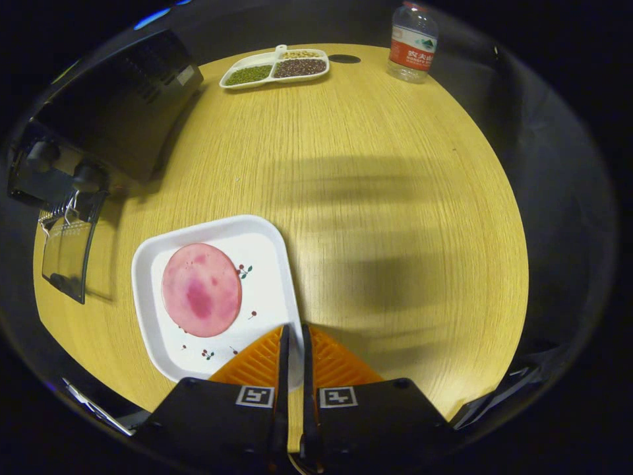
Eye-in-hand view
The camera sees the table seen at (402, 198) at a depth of 16.0 centimeters.
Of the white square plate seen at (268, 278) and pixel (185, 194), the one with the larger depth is pixel (185, 194).
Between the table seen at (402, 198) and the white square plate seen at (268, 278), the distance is 12.7 centimeters.
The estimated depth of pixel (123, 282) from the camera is 15.7 centimeters.
